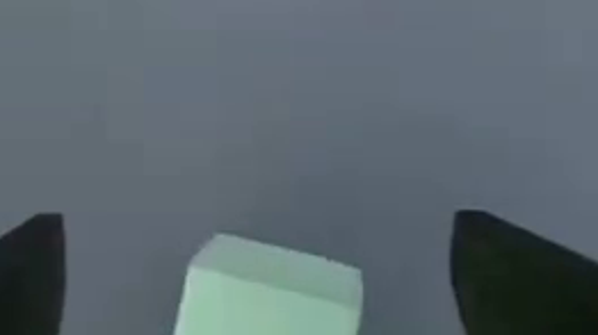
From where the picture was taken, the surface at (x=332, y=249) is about 14.6 centimeters away.
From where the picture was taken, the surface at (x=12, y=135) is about 14.9 centimeters away.
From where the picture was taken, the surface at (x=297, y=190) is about 14.5 centimeters away.
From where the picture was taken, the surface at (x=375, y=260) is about 14.6 centimeters away.
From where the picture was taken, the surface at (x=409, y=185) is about 14.4 centimeters away.
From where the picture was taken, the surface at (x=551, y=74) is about 13.9 centimeters away.
